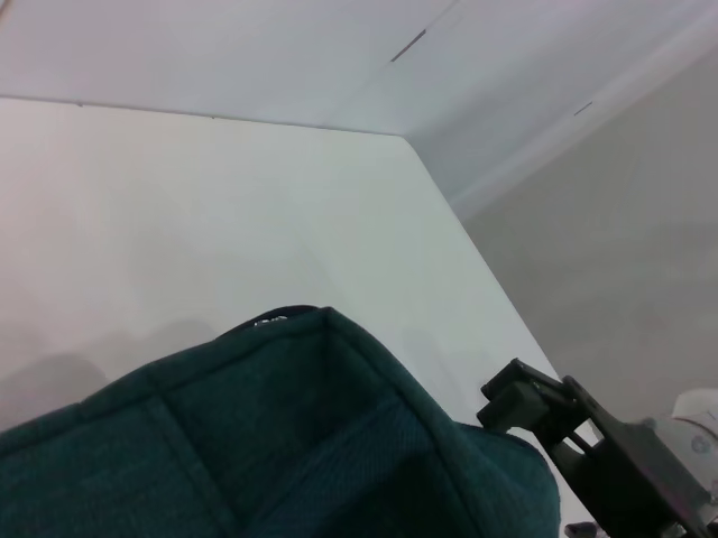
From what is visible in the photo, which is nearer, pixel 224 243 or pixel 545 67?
pixel 224 243

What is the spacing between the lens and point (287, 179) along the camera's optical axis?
626mm

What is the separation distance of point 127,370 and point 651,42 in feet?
3.204

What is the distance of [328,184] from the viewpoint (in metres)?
0.679

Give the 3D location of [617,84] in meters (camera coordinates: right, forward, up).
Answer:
(0.457, 1.187, 0.324)

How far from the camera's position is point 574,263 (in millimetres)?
1488

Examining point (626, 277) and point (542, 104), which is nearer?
point (542, 104)

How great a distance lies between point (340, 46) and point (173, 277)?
255 millimetres

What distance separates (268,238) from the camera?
55.6 cm

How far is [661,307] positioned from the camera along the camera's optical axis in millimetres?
1440

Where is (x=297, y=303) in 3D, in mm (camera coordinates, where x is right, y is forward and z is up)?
(-43, 542, -25)

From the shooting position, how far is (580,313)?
150.7 cm

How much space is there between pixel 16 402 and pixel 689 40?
1.190 metres

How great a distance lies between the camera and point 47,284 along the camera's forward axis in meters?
0.378

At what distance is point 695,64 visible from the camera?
1316mm

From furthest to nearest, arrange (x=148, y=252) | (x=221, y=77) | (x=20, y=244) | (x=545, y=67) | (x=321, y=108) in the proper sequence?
1. (x=545, y=67)
2. (x=321, y=108)
3. (x=221, y=77)
4. (x=148, y=252)
5. (x=20, y=244)

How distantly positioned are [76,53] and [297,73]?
21.0 centimetres
